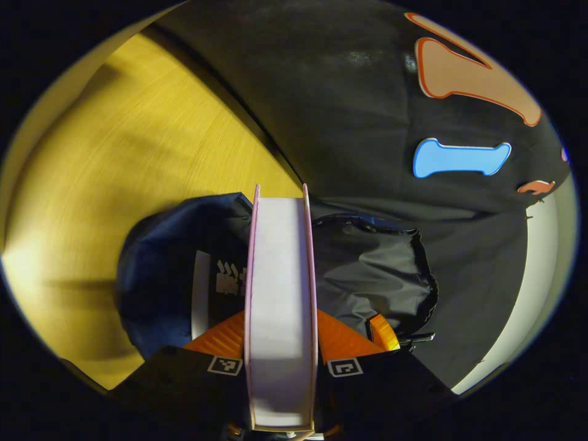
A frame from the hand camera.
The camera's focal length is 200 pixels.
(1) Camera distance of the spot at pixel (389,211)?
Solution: 653 millimeters
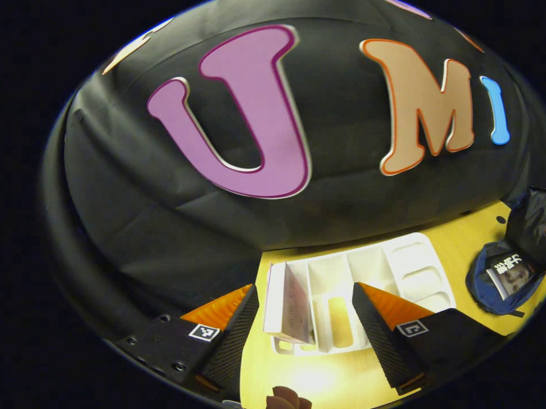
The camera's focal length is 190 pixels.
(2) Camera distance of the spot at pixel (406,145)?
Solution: 258 millimeters
